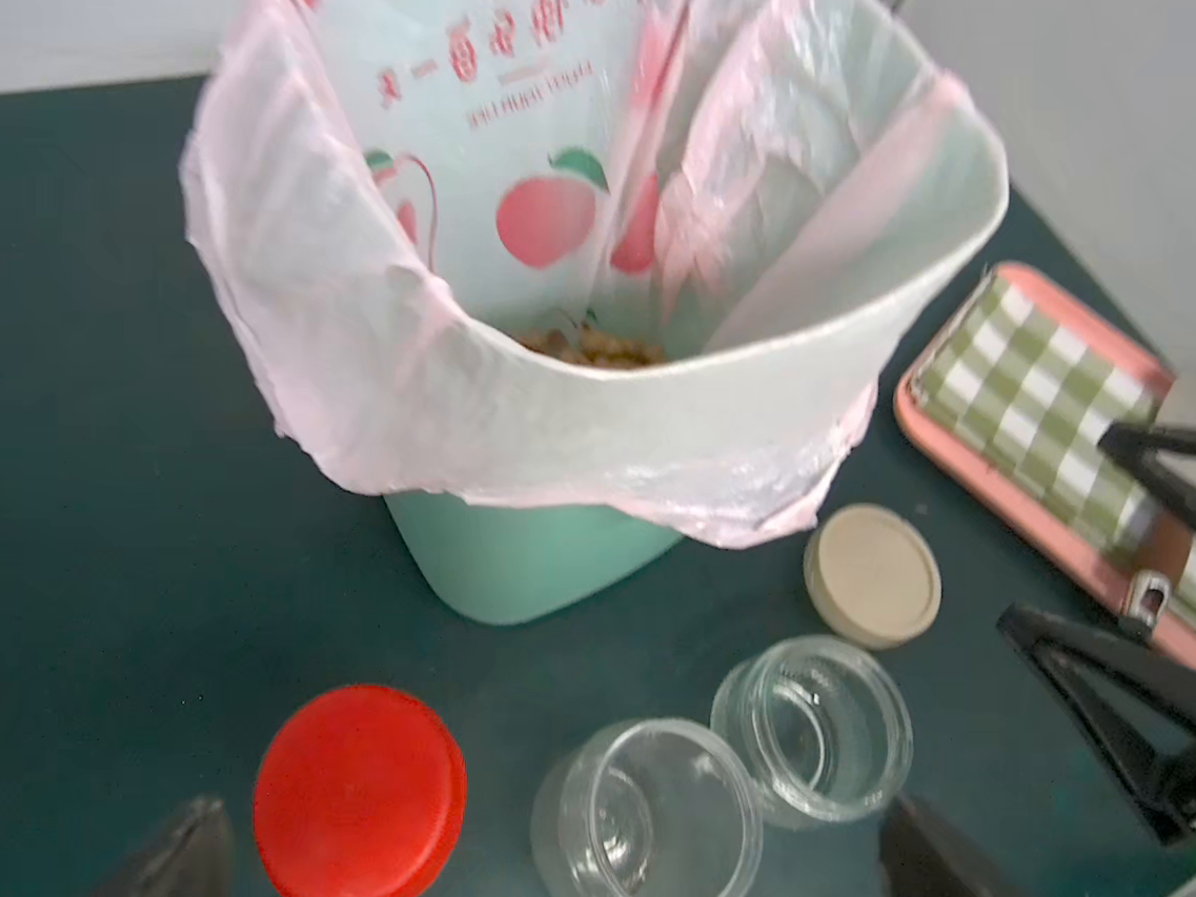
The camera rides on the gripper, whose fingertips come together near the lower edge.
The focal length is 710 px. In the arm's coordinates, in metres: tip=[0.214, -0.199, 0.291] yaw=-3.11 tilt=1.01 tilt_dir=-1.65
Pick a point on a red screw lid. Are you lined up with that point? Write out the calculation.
Red screw lid: pixel (358, 802)
Spot straight below the gripper: (448, 883)
Error right in the picture ≈ -0.036 m
Error up in the picture ≈ 0.019 m
Picture right, in the arm's axes = (cos(yaw), sin(yaw)) = (cos(-3.11), sin(-3.11)) = (-1.000, -0.032)
Picture up, in the arm's axes = (-sin(yaw), cos(yaw)) = (0.032, -1.000)
Move = error right × picture right + error up × picture up = -0.036 × (-1.000, -0.032) + 0.019 × (0.032, -1.000) = (0.037, -0.018) m
Target = tip + move = (0.214, -0.199) + (0.037, -0.018) = (0.251, -0.217) m
Length of the move = √(0.037² + (-0.018)²) = 0.041 m
Lined up (within 0.02 m)? 0.041 ≥ 0.02, so no
